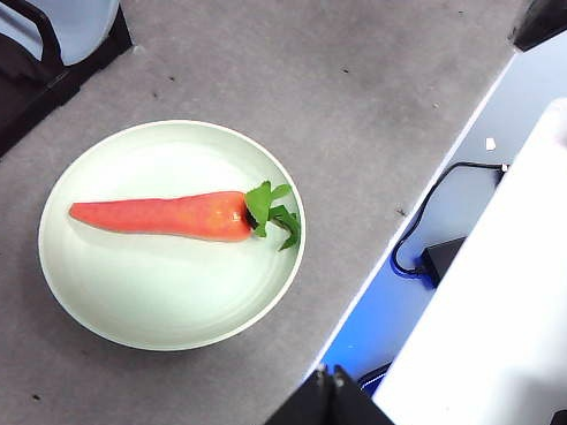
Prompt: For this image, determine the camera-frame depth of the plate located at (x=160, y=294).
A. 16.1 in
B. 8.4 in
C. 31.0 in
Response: A

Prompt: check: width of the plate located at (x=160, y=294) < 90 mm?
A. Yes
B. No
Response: B

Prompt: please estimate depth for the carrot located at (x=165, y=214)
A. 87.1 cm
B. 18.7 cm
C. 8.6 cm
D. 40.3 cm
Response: D

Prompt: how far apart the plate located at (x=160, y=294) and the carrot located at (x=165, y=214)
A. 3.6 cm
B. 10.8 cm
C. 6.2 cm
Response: C

